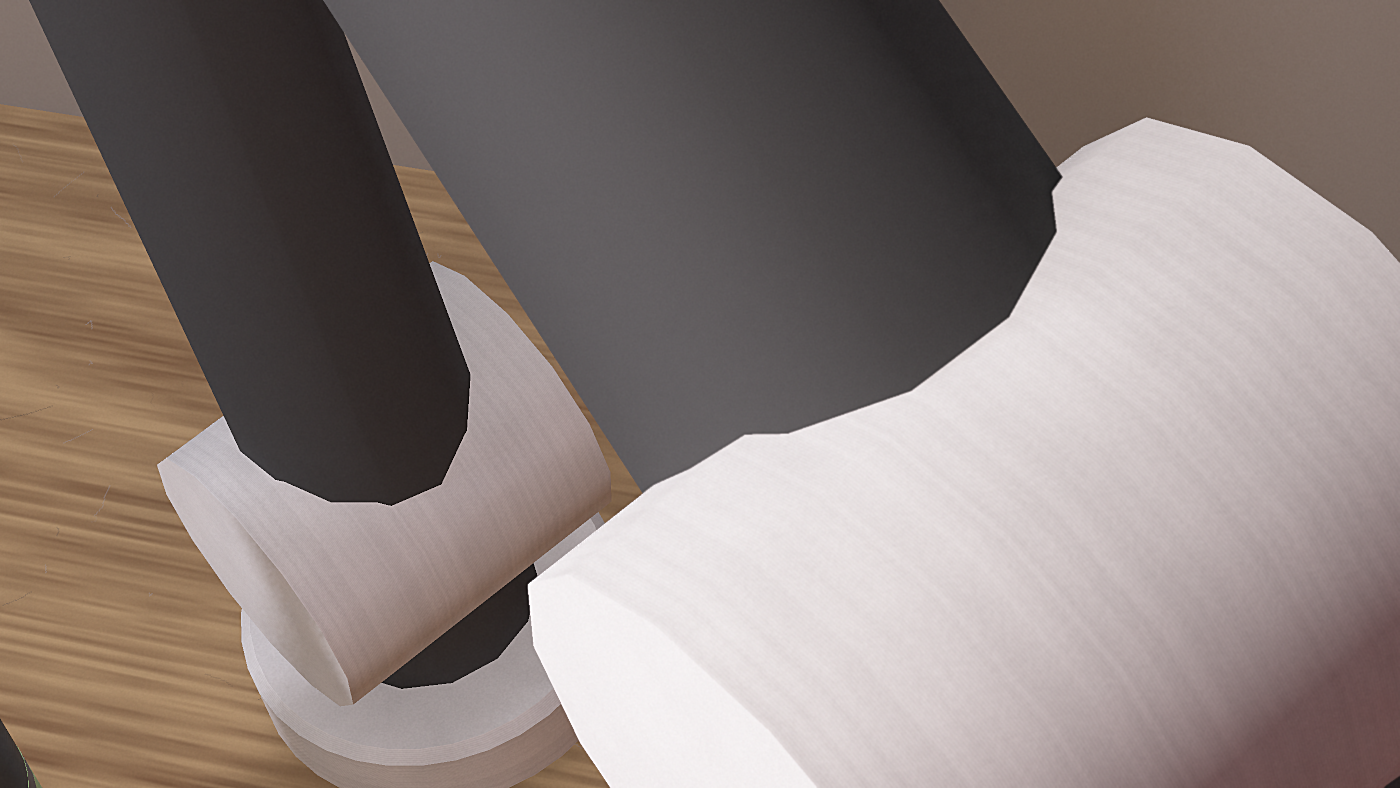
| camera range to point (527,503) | 103.4 centimeters |
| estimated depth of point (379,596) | 101.2 centimeters |
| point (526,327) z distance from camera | 121.9 centimeters |
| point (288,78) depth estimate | 88.3 centimeters |
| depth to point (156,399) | 122.2 centimeters |
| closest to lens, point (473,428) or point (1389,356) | point (1389,356) |
